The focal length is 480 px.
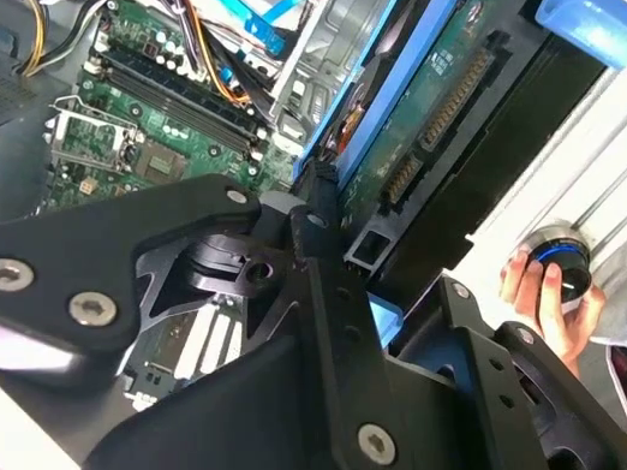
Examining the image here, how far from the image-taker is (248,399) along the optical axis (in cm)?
6.8

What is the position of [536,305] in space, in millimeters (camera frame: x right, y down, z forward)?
(217, 69, 456)

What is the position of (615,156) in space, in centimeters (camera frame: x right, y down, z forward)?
(28.7, -7.4, 44.0)

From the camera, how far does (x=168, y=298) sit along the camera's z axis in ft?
0.35

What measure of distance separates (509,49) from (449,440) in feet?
0.26

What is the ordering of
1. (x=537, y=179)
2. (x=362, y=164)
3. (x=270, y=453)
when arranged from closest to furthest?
1. (x=270, y=453)
2. (x=362, y=164)
3. (x=537, y=179)

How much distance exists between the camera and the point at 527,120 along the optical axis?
4.09 inches

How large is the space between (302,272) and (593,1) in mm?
76

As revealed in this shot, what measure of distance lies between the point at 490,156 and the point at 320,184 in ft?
0.18

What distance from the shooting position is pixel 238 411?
0.07 meters

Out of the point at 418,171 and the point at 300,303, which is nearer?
the point at 300,303

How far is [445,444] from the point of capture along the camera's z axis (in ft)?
0.25

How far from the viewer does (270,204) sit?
0.402 feet

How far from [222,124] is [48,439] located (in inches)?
14.76

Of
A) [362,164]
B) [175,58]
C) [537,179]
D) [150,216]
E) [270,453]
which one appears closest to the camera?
[270,453]

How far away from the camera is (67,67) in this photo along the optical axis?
16.34 inches

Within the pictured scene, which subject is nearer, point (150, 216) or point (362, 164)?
point (150, 216)

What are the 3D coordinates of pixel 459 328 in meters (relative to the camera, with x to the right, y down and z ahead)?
(0.031, 0.020, 0.102)

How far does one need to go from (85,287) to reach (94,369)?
12 millimetres

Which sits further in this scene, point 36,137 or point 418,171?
point 36,137

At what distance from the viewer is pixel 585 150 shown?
1.437 ft

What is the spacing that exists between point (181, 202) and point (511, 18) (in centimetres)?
7.8

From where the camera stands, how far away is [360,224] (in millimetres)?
121
